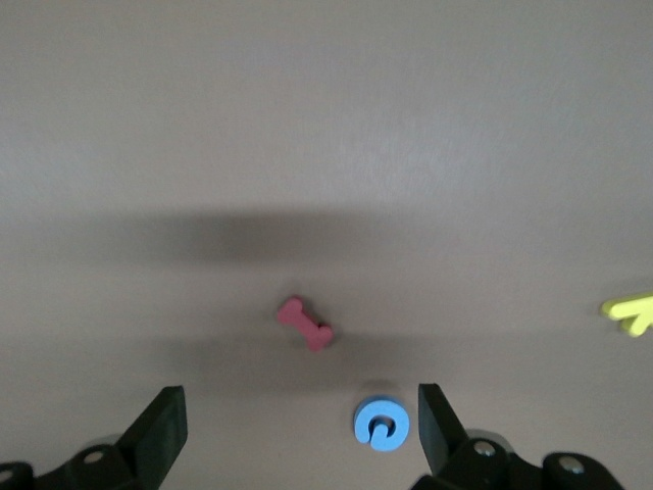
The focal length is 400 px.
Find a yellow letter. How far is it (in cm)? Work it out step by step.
Location: (633, 311)
Edges: (625, 298), (633, 337)
Span in the image = √((633 - 625)² + (337 - 298)²) = 40 px
Actual span ≈ 2.3 cm
Distance = focal length × actual span / span in the image = 400 × 2.3 / 40 = 23.0 cm
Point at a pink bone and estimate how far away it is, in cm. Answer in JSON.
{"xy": [305, 325], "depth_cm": 22.5}
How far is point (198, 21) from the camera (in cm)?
21.0
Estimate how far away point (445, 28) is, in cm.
20.7
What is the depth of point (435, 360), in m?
0.233
